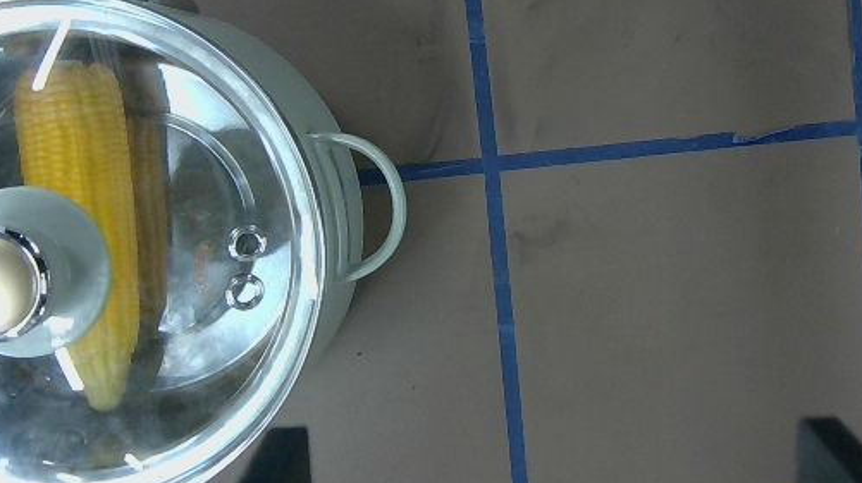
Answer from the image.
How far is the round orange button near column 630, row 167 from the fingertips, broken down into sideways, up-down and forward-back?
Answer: not in frame
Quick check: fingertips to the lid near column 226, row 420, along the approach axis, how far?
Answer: roughly 21.1 cm
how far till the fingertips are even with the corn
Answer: roughly 24.2 cm
